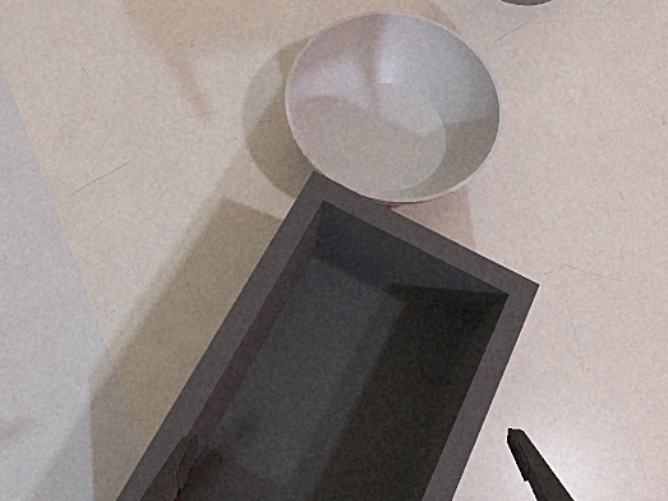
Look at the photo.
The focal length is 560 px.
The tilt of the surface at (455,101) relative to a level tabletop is 52 deg.
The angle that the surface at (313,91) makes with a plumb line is 36 deg.
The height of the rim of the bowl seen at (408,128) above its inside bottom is 28 millimetres.
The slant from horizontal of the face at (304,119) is 56 deg.
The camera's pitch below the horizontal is 70 deg.
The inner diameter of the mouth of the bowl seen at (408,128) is 95 millimetres.
